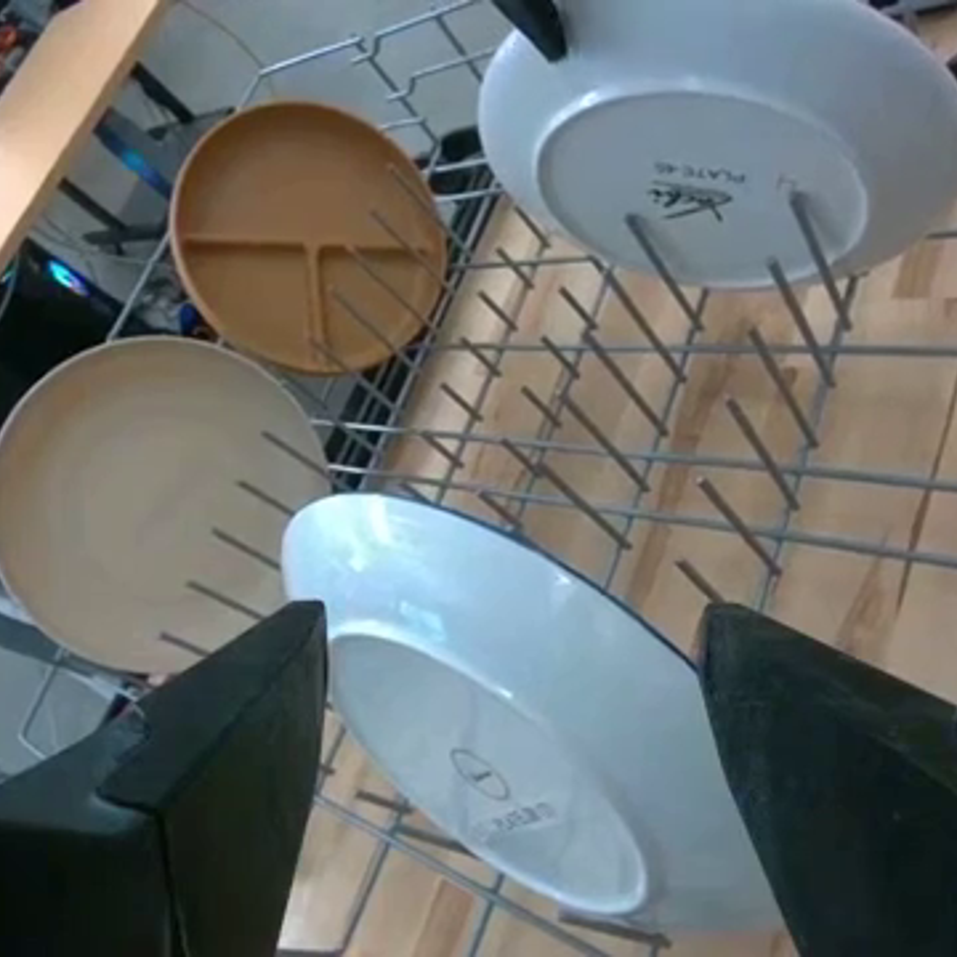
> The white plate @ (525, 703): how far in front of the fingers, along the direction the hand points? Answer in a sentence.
It's 10.8 centimeters.
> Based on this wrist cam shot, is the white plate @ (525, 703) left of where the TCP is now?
No
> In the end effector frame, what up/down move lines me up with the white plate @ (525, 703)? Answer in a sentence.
Nudge it 8.3 centimeters down.
